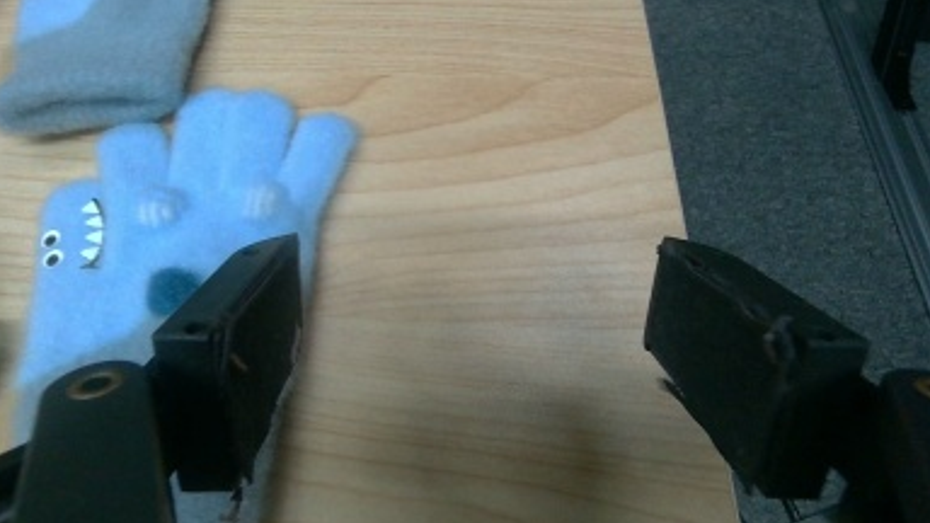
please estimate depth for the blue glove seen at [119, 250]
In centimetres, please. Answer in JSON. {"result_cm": 13.9}
